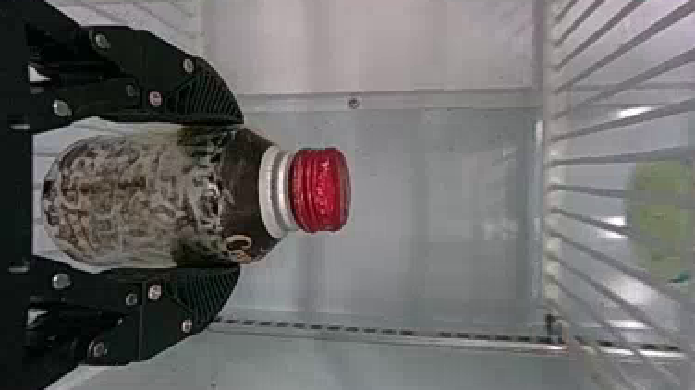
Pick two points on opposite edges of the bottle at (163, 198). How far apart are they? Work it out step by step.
Actual size ≈ 13.4 cm
Edge pixels: (43, 203), (350, 191)
Size in pixels = √((350 − 43)² + (203 − 191)²) = 307 px
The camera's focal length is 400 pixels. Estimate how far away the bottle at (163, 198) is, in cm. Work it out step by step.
Depth = focal length × actual size / size in pixels = 400 × 13.4 / 307 = 17.5 cm
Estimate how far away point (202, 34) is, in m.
0.34
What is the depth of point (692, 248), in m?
0.14
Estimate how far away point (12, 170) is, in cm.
8.5
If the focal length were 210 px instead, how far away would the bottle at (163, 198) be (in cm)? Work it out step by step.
Depth = focal length × actual size / size in pixels = 210 × 13.4 / 307 = 9.2 cm
